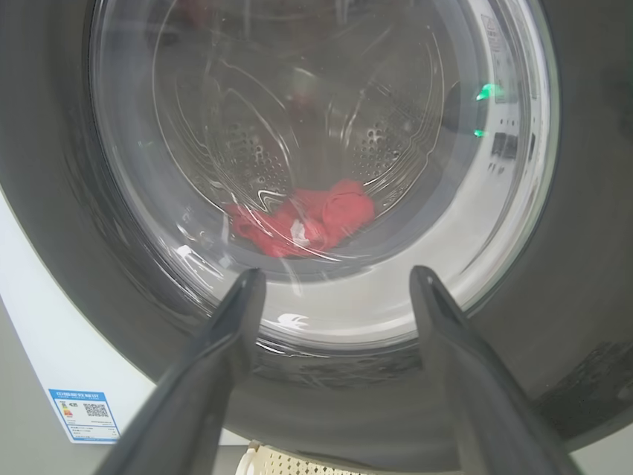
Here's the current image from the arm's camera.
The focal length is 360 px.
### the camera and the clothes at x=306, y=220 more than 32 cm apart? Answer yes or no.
yes

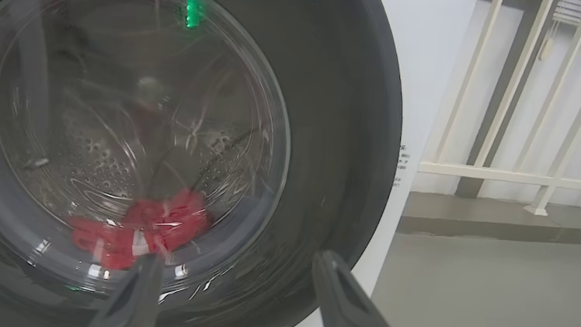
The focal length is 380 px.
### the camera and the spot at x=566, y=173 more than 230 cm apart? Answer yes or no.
no

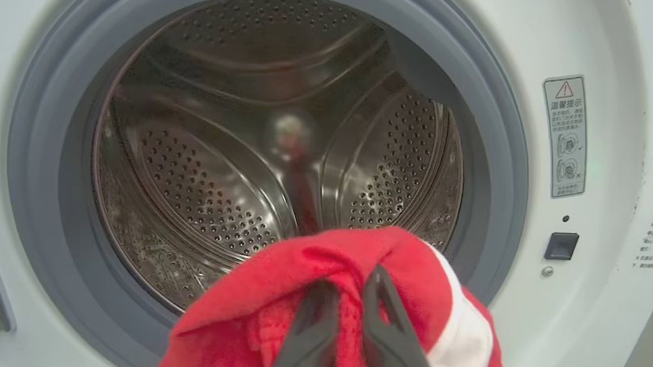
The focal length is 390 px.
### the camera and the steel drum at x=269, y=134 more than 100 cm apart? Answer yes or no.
no

